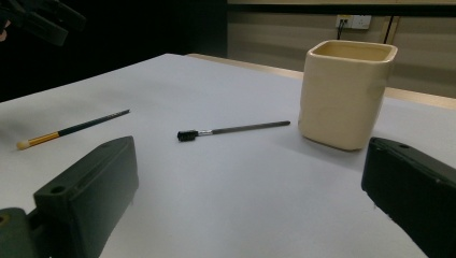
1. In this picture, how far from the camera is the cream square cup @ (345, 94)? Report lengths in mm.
Roughly 241mm from the viewpoint.
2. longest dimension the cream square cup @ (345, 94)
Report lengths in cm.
It's 13.1cm long.
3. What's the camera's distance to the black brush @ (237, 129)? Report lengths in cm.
I'd estimate 33.2cm.
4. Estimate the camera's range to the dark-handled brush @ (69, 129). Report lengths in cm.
About 35.5cm.
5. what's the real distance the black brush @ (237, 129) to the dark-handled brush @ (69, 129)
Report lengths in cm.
Estimated: 25.7cm.
